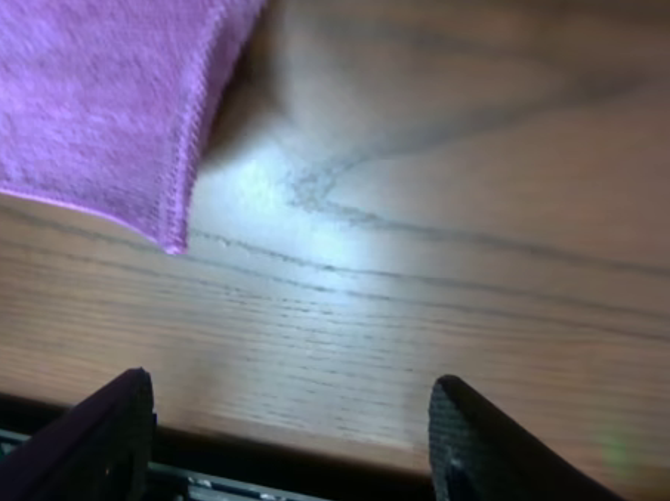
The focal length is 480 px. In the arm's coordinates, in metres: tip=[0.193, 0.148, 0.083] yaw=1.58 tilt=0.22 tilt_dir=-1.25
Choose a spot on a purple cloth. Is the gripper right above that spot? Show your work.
Purple cloth: at (22, 83)
Spot straight below the gripper: (346, 207)
Gap right in the picture ≈ -0.126 m
Gap up in the picture ≈ 0.040 m
Picture right, in the arm's axes = (cos(yaw), sin(yaw)) = (cos(1.58), sin(1.58)) = (-0.009, 1.000)
Picture up, in the arm's axes = (-sin(yaw), cos(yaw)) = (-1.000, -0.009)
Move = gap right × picture right + gap up × picture up = -0.126 × (-0.009, 1.000) + 0.040 × (-1.000, -0.009) = (-0.039, -0.126) m
Goal = tip + move = (0.193, 0.148) + (-0.039, -0.126) = (0.154, 0.022) m
Distance to move = √((-0.039)² + (-0.126)²) = 0.132 m
Lined up (within 0.02 m)? 0.132 ≥ 0.02, so no
